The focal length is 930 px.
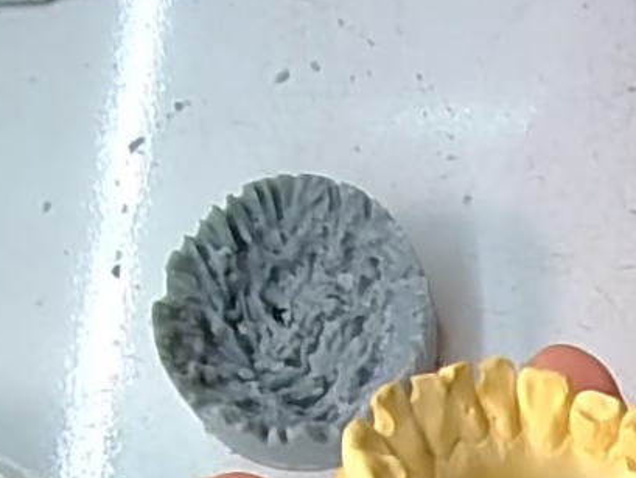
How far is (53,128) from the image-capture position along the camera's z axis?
229mm

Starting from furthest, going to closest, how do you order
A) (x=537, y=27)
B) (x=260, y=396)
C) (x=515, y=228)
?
(x=537, y=27)
(x=515, y=228)
(x=260, y=396)

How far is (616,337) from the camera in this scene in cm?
19.1

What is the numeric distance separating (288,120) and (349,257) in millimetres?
46

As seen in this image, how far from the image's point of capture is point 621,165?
0.683 feet

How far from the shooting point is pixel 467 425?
0.110 metres

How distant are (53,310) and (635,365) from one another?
124 mm

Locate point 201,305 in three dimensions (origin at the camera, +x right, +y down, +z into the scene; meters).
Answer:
(-0.022, 0.013, 0.185)

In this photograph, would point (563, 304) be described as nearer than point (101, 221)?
Yes

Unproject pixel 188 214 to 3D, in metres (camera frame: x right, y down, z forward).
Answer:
(-0.029, -0.006, 0.215)

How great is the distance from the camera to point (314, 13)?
0.234 m

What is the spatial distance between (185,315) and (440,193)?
64mm

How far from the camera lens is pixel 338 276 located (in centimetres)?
19.3

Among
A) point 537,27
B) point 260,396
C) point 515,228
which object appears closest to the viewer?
point 260,396

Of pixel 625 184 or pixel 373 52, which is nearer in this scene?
pixel 625 184

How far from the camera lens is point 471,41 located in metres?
0.226

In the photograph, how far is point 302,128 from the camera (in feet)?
0.727

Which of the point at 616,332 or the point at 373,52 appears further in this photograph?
the point at 373,52

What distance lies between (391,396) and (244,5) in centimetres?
15.4

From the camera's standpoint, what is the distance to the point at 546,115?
216 millimetres

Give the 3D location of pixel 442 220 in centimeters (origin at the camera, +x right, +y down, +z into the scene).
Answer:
(2.8, -0.4, 20.7)

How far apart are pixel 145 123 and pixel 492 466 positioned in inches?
5.59

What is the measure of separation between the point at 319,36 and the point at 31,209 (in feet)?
0.259
